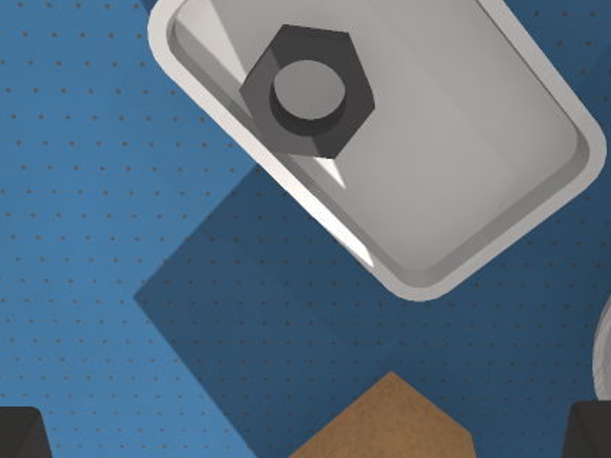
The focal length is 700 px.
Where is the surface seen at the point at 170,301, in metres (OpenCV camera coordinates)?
(-0.046, 0.025, 0.242)

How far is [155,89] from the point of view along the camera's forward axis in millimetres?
211

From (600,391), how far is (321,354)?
9.5 cm

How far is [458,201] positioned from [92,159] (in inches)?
4.53

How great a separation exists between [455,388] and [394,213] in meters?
0.076

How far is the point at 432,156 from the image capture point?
0.697ft

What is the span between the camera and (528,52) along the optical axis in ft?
0.612

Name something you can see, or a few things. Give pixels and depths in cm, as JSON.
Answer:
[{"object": "tray", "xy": [425, 67], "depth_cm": 20.1}, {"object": "nut", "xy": [295, 128], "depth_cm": 19.9}]

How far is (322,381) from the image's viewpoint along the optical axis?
25.4 cm

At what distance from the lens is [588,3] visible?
19.4 centimetres

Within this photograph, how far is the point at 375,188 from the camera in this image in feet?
0.714

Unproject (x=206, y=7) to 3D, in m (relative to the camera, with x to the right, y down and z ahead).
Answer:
(-0.027, -0.061, 0.197)

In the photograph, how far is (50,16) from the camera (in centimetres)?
20.4

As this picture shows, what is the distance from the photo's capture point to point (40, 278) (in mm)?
241
